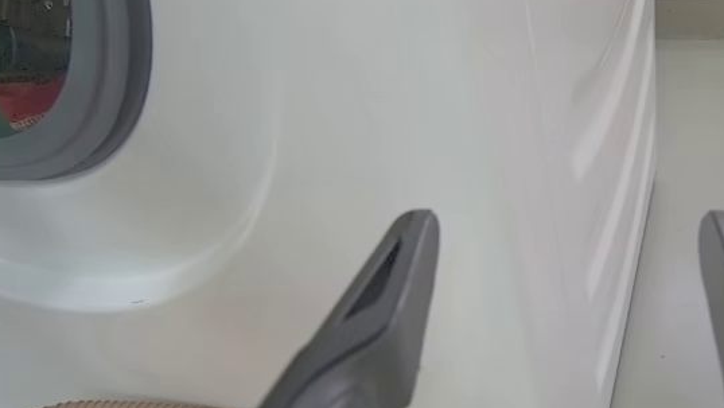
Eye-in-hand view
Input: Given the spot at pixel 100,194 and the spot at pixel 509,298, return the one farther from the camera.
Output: the spot at pixel 100,194
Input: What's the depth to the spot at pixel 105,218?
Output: 0.392 m
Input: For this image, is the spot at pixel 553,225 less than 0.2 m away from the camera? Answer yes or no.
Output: no
